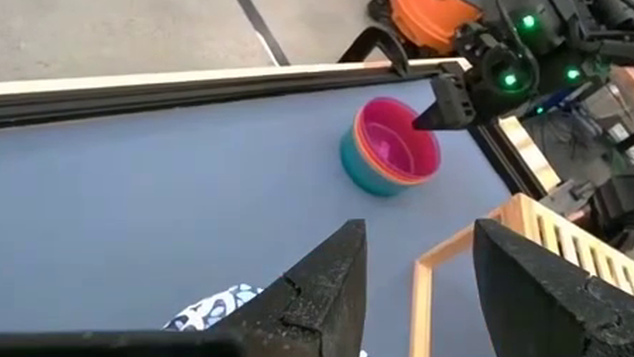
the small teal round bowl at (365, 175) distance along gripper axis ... 41.8 centimeters
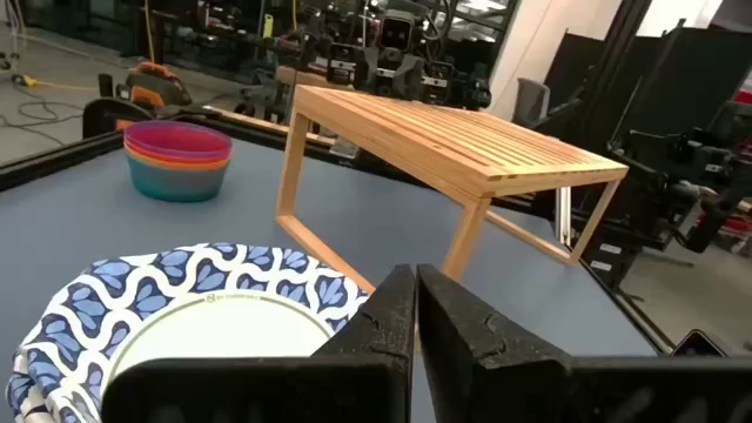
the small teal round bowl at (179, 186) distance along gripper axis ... 33.6 centimeters
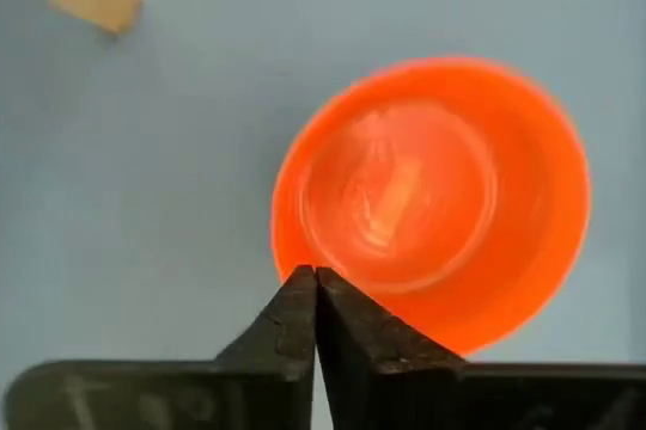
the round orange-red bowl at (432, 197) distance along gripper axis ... 6.8 centimeters
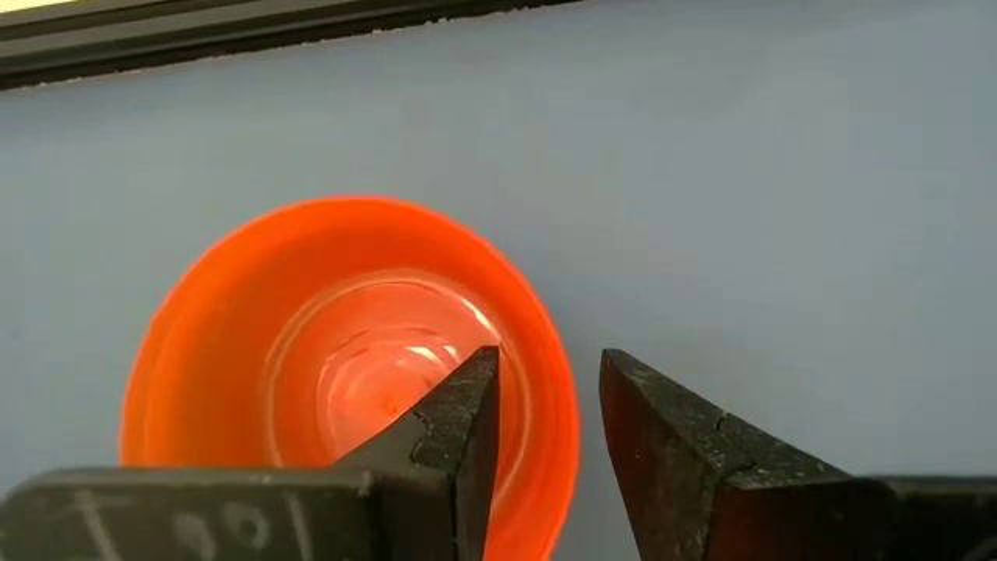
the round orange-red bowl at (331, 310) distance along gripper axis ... 4.7 centimeters
